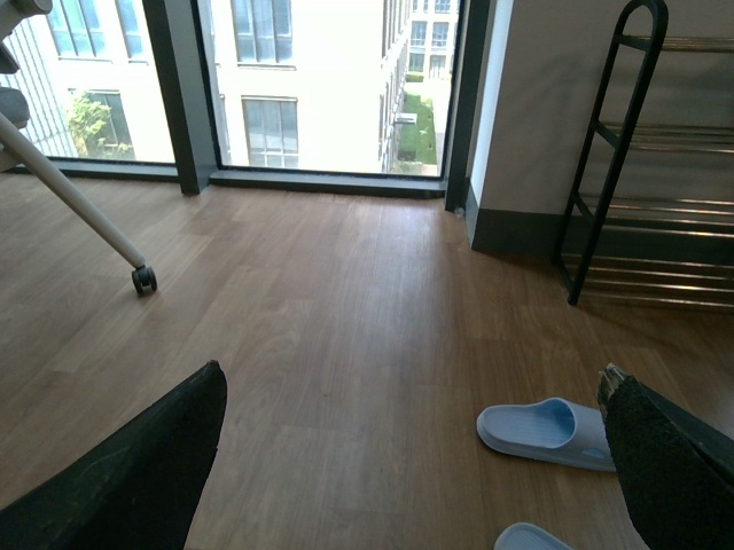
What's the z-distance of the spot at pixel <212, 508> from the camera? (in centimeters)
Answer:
57.8
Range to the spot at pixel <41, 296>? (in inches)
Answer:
38.4
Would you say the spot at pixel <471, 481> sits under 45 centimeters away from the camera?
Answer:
no
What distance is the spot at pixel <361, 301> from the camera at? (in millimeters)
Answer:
966
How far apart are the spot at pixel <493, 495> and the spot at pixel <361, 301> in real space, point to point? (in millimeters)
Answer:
474
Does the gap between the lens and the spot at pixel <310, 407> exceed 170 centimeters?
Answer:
no
